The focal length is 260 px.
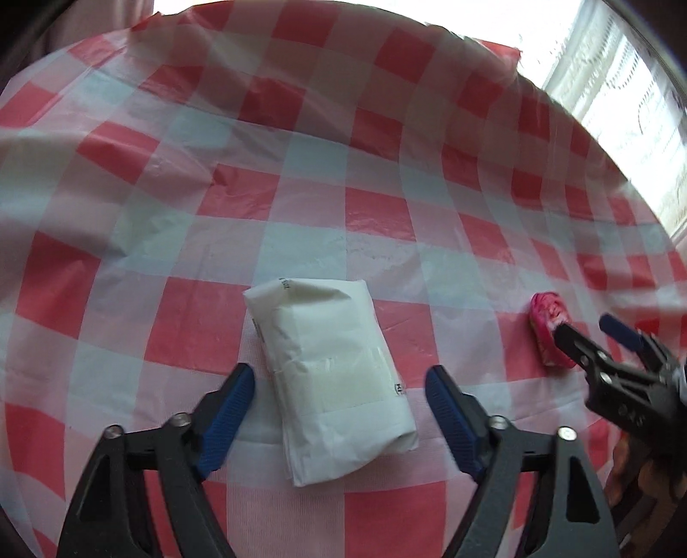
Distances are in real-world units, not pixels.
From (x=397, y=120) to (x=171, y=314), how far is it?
27.9cm

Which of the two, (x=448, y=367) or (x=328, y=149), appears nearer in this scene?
(x=448, y=367)

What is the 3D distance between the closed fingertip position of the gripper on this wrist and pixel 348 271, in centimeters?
6.3

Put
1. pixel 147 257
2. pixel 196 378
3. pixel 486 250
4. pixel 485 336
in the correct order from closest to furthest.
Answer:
1. pixel 196 378
2. pixel 147 257
3. pixel 485 336
4. pixel 486 250

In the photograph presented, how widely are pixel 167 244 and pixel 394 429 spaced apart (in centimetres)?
17.1

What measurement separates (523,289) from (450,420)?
178mm

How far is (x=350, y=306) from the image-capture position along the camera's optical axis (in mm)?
115

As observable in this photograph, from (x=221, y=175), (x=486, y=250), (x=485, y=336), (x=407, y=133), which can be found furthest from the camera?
(x=407, y=133)

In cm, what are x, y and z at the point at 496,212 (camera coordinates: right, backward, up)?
(17.9, -25.2, 9.6)

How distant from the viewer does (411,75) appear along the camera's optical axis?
0.20 m

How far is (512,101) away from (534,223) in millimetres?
162

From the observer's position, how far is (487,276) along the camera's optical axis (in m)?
0.19

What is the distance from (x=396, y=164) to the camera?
24.3cm

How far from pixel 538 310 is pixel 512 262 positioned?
65 mm

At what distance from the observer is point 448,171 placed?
26.1cm

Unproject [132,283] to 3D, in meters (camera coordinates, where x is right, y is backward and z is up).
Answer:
(-0.129, -0.129, 0.008)

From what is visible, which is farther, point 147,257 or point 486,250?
point 486,250

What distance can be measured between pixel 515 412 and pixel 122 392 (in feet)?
0.78

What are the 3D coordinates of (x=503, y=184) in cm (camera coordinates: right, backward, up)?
(21.3, -27.4, 14.7)

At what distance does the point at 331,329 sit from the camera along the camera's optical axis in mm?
108

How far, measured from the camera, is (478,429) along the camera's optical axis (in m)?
0.07

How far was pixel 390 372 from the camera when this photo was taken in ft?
0.34

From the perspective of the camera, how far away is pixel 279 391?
4.06 inches

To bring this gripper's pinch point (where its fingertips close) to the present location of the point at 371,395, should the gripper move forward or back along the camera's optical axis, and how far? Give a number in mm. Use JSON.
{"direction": "back", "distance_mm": 36}

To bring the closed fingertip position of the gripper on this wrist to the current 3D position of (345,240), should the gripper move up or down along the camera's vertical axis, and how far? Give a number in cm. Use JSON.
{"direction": "up", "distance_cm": 7.4}

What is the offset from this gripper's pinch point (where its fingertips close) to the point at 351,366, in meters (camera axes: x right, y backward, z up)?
(0.005, 0.030, 0.008)

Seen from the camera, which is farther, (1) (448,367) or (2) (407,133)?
(2) (407,133)
